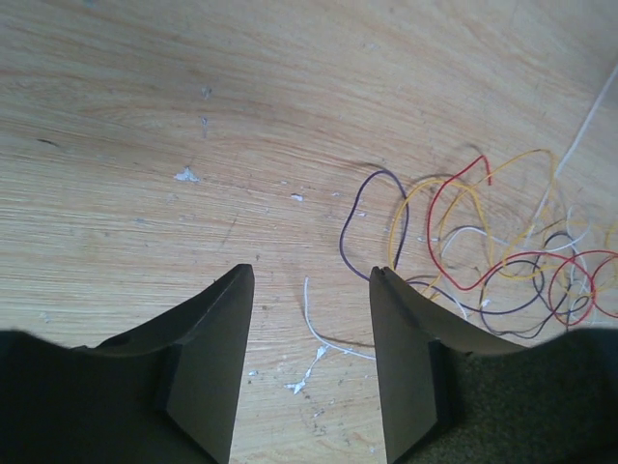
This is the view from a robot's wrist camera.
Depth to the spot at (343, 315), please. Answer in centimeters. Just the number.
27.0
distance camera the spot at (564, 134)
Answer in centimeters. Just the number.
36.3
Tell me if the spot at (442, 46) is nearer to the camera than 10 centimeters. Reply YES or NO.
NO
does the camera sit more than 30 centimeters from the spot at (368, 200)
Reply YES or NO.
NO
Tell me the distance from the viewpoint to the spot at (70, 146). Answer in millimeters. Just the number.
167
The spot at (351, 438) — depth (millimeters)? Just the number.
304
